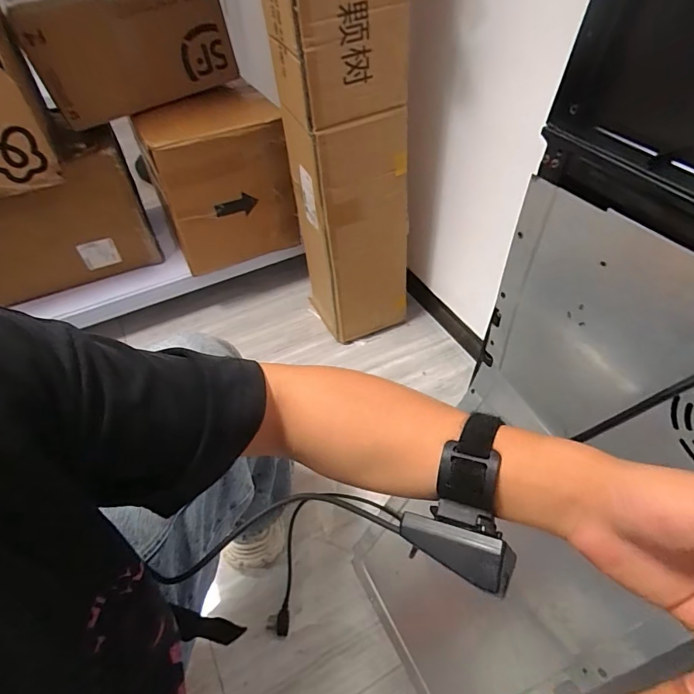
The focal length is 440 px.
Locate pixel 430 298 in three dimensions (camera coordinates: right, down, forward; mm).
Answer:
(230, -133, 1203)

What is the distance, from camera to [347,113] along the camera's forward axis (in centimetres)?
76.9

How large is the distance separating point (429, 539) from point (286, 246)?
1023 mm

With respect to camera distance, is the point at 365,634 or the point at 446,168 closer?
the point at 365,634

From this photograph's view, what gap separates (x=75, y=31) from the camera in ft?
3.06

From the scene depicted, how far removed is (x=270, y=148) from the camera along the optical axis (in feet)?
3.25

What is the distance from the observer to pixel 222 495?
52.6cm

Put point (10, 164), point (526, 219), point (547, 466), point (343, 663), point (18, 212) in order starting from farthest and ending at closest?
point (18, 212) > point (10, 164) > point (343, 663) > point (526, 219) > point (547, 466)

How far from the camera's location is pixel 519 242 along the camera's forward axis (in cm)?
38.5

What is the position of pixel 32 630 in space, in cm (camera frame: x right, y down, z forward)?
(-15.9, 14.3, 22.2)

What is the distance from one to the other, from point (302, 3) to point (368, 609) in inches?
37.71

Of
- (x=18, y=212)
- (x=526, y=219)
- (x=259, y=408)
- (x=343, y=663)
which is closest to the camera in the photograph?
(x=259, y=408)

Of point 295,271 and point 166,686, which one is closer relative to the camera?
point 166,686

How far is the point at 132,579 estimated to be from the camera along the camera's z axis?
11.71 inches

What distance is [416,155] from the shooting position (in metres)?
1.08

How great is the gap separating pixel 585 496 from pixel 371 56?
746 mm

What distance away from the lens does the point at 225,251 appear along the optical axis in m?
1.11

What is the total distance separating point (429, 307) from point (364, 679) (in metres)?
0.85

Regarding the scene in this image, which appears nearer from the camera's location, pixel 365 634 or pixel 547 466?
pixel 547 466

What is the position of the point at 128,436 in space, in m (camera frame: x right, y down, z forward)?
(-0.137, 0.056, 0.274)

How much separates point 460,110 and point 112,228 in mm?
862

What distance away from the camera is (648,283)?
0.59 metres

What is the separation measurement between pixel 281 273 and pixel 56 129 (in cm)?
64.4
